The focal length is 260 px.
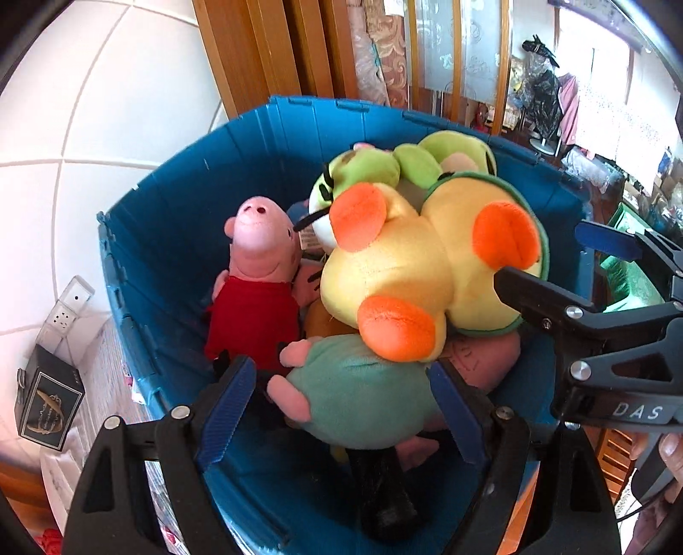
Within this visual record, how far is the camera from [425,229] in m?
0.151

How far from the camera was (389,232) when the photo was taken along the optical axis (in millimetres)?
152

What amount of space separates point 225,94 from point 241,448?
2.283ft

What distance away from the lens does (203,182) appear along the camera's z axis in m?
0.393

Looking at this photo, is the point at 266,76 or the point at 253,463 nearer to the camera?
the point at 253,463

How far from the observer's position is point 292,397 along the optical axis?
0.142 metres

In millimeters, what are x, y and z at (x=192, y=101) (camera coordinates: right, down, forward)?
(-379, -478, 465)

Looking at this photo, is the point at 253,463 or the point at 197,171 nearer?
the point at 253,463

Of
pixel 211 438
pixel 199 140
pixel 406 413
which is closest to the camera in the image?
pixel 211 438

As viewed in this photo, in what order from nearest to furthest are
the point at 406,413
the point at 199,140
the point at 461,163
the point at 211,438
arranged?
the point at 211,438 < the point at 406,413 < the point at 461,163 < the point at 199,140

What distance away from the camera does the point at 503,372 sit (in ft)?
0.529

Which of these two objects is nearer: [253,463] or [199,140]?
[253,463]

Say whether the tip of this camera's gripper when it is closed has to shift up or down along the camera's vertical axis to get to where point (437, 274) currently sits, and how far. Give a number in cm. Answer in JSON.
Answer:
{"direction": "up", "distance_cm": 4.3}

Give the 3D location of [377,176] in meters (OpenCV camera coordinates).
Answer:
(0.026, -0.078, 0.171)

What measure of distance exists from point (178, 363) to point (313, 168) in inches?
16.12

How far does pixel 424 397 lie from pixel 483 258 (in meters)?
0.088

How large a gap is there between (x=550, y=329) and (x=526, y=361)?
0.110m

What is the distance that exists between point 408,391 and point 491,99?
1.267 m

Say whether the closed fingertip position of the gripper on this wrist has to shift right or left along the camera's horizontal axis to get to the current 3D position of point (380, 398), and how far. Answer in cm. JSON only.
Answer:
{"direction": "right", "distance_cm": 2.2}

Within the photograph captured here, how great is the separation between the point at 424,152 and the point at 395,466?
9.04 inches

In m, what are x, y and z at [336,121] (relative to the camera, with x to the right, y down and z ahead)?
(-0.005, -0.254, 0.342)

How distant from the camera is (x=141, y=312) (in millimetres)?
166

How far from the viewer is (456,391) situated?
8.3 centimetres

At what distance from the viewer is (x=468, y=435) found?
6.8 centimetres

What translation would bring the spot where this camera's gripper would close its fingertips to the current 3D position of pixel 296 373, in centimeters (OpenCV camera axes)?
(-2.7, 1.8, 2.5)

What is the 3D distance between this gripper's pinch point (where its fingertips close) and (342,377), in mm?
15

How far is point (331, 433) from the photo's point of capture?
13.1 cm
